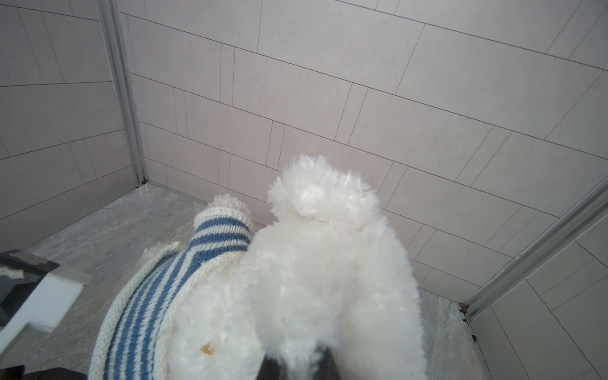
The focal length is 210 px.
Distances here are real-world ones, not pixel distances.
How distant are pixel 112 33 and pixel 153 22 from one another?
0.399ft

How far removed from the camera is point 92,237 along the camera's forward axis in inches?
21.93

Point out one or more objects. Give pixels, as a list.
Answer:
- paw [230, 200]

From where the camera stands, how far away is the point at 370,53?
0.454 m

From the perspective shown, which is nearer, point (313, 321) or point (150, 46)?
point (313, 321)

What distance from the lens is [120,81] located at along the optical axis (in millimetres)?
622

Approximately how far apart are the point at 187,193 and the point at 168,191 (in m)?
0.061

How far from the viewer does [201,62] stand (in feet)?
1.834

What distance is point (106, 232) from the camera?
0.578 m

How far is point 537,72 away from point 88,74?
3.316 ft

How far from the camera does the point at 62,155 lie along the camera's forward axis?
56.6cm

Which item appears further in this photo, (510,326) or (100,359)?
(510,326)

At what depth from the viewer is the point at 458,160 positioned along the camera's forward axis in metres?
0.501

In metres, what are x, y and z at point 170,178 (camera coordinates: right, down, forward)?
(-0.450, -0.090, 0.784)

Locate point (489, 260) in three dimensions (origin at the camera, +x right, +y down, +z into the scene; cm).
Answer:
(54.4, 14.3, 59.0)

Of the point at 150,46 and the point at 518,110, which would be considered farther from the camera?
the point at 150,46

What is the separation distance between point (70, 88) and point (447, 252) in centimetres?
109.0

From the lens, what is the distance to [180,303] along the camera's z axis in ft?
0.419
